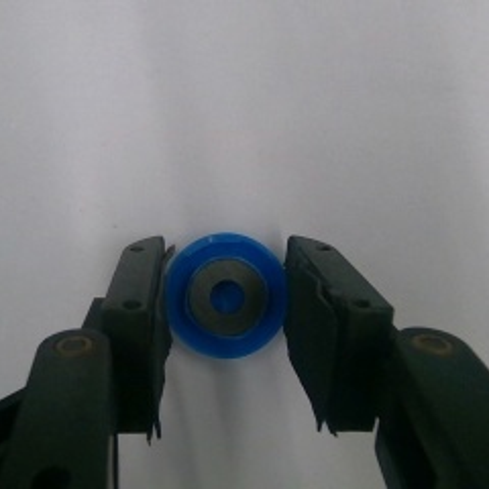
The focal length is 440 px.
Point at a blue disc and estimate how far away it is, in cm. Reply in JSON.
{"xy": [225, 274], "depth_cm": 9.1}
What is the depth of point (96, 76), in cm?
11.1
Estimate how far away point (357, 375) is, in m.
0.070
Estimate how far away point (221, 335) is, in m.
0.092
